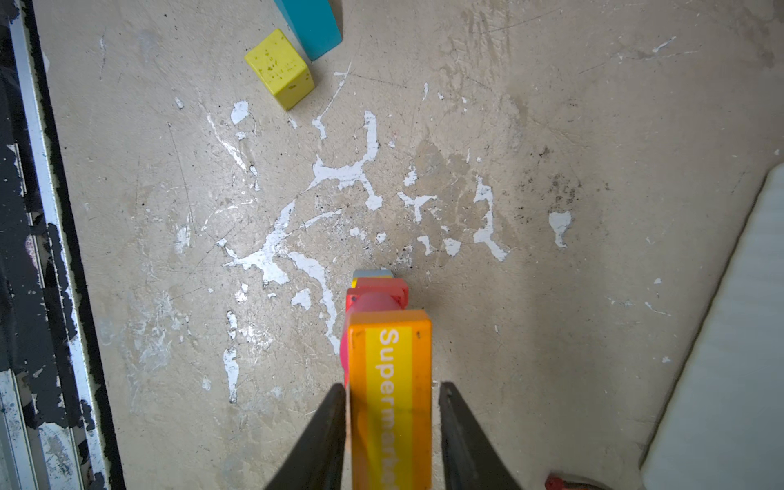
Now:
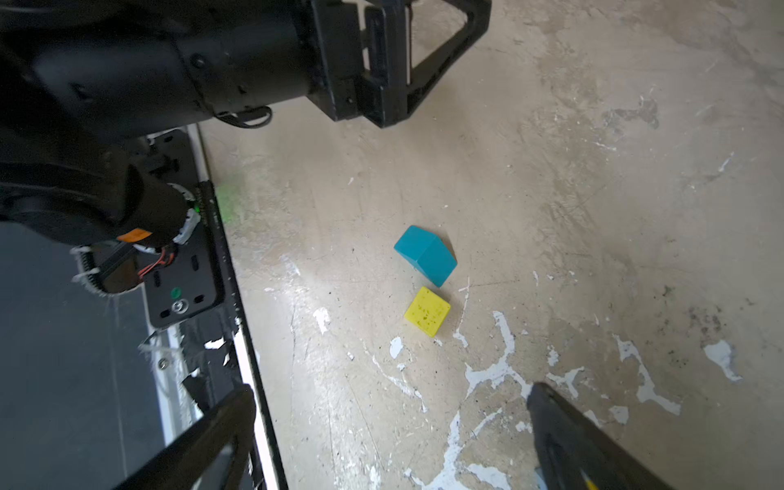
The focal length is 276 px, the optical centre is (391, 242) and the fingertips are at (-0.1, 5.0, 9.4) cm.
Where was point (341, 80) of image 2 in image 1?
out of view
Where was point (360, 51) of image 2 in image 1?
out of view
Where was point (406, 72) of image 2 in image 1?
out of view
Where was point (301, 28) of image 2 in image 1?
out of view
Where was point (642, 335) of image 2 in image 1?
[503, 185]
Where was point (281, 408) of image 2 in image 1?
[74, 136]
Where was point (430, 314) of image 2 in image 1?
[277, 66]
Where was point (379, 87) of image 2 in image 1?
out of view
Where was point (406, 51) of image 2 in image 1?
out of view
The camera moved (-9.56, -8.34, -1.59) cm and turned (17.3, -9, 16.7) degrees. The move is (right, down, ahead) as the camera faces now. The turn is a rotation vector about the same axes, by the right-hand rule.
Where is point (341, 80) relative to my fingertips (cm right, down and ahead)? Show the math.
Same point in image 1: out of view, so can't triangulate
Depth by eye ≈ 13.7 cm
Right of the camera ≈ -2.5 cm
Down from the camera ≈ -7.6 cm
From the fingertips = (right, down, depth) − fingertips = (-2.5, -7.6, 13.7) − (-0.1, 5.0, 9.4) = (-2.4, -12.6, 4.3) cm
Between the fingers? no
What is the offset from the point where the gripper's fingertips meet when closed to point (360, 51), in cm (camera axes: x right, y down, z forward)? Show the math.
Same point in image 1: out of view, so can't triangulate
Depth by eye ≈ 13.4 cm
Right of the camera ≈ -1.5 cm
Down from the camera ≈ -8.7 cm
From the fingertips = (right, down, depth) − fingertips = (-1.5, -8.7, 13.4) − (-0.1, 5.0, 9.4) = (-1.4, -13.7, 4.0) cm
Between the fingers? no
